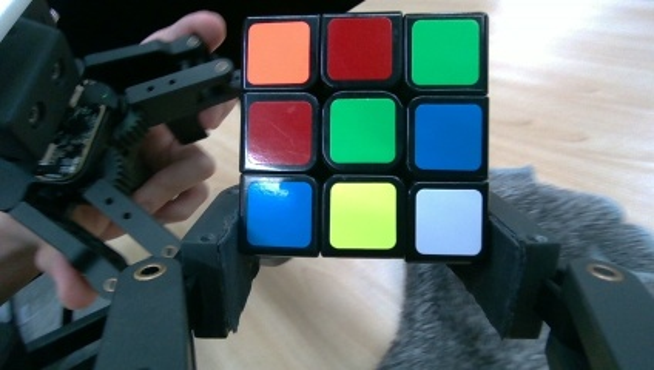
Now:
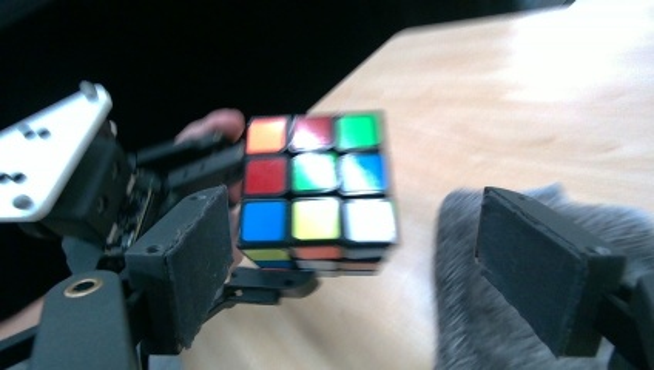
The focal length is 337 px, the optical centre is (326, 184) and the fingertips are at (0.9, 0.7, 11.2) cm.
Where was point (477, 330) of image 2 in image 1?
[448, 298]
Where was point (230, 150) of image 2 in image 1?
[208, 61]
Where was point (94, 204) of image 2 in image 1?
[25, 111]
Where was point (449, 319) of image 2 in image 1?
[418, 286]
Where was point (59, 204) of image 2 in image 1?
out of view
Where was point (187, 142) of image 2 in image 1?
[153, 43]
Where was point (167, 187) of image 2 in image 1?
[125, 103]
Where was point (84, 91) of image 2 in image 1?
out of view
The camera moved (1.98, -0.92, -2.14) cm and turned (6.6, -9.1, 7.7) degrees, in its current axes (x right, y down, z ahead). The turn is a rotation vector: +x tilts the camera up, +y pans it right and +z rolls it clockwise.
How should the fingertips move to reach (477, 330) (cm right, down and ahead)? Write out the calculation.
Match in image 1: (448, 298)
Lens distortion: small
With the camera's turn undone = (448, 298) rotated by (-6.6, 9.1, -7.7) degrees = (540, 331)
Disparity in x = 540 − 477 = 63 px
Pixels from centre = 540 − 326 = 214 px
Depth = (focal length × move right − pixels from centre × move ahead) ÷ disparity = (337 × 1.98 − 214 × (-2.14)) ÷ 63 = (667.26 − (-457.96)) ÷ 63 = 1125.22 ÷ 63 = 17.9 cm
Right of the camera ≈ 8.1 cm
Down from the camera ≈ 7.8 cm
From the fingertips = (right, down, depth) − fingertips = (8.1, 7.8, 17.9) − (0.9, 0.7, 11.2) = (7.2, 7.1, 6.7) cm
Would the fingertips close on that exact spot? no
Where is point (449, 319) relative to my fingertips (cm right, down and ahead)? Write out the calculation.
Match in image 1: (418, 286)
Lens distortion: small
With the camera's turn undone = (418, 286) rotated by (-6.6, 9.1, -7.7) degrees = (501, 319)
Disparity in x = 501 − 449 = 52 px
Pixels from centre = 501 − 326 = 175 px
Depth = (focal length × move right − pixels from centre × move ahead) ÷ disparity = (337 × 1.98 − 175 × (-2.14)) ÷ 52 = (667.26 − (-374.5)) ÷ 52 = 1041.76 ÷ 52 = 20.0 cm
Right of the camera = (x − centre x) × depth ÷ focal length = (449 − 326) × 20.0 ÷ 337 = 7.3 cm
Down from the camera = (y − centre y) × depth ÷ focal length = (319 − 184) × 20.0 ÷ 337 = 8.0 cm
From the fingertips = (right, down, depth) − fingertips = (7.3, 8.0, 20.0) − (0.9, 0.7, 11.2) = (6.4, 7.3, 8.8) cm
Would the fingertips close on that exact spot? no
